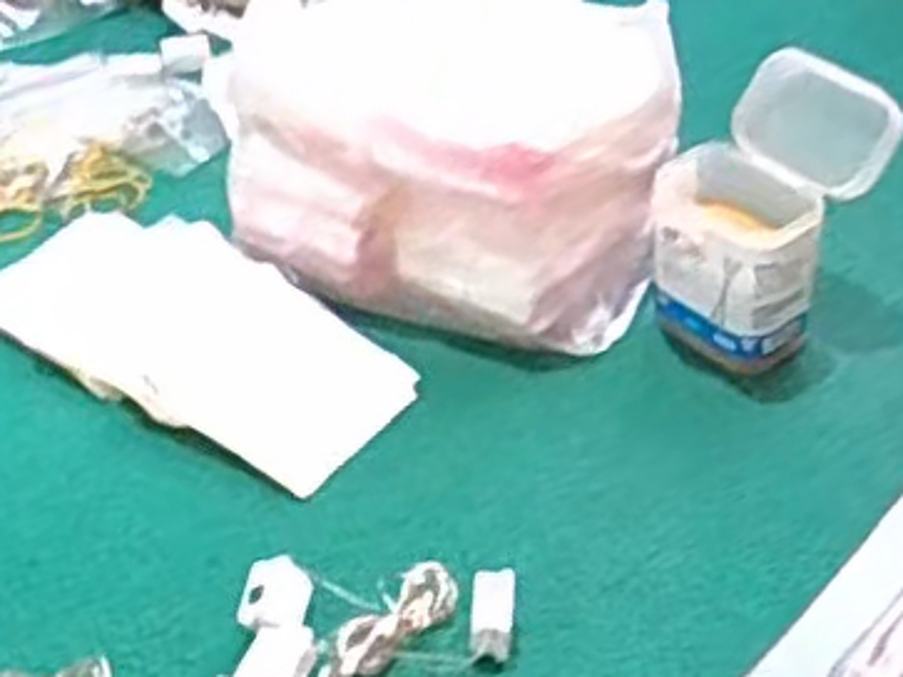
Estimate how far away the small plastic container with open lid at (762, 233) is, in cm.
60.3
